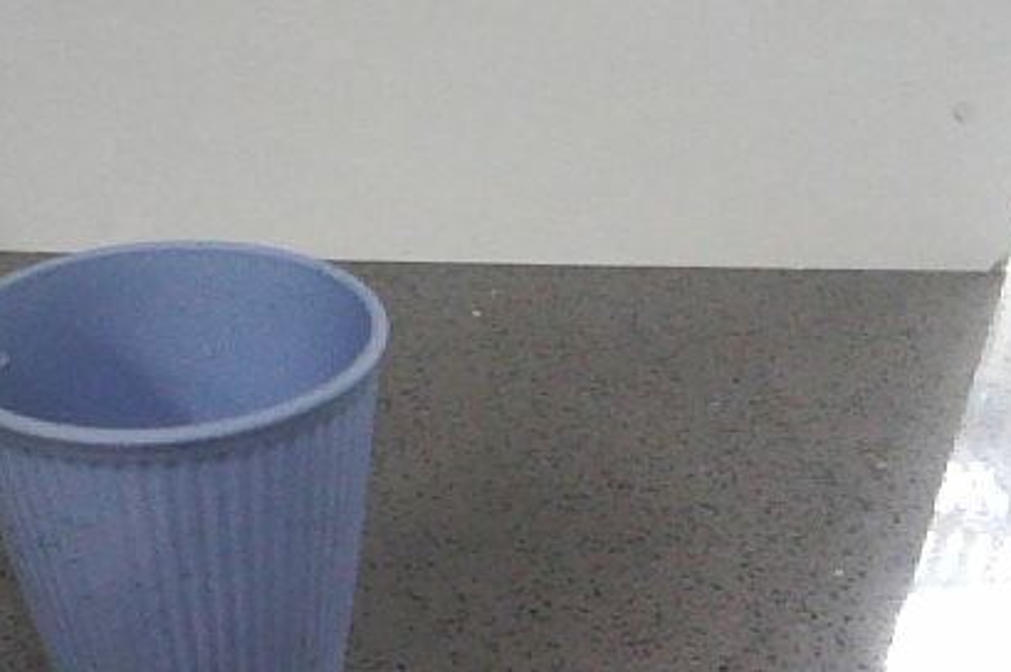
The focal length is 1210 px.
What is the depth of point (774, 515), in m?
0.367
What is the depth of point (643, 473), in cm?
38.6
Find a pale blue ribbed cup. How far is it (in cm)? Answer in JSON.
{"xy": [166, 401], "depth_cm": 27.4}
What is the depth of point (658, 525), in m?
0.362
